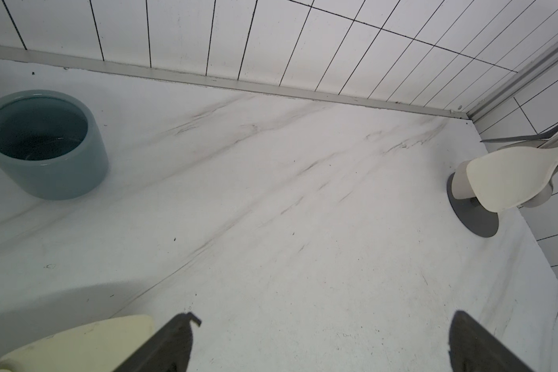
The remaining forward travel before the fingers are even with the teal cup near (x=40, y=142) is 0.20 m.
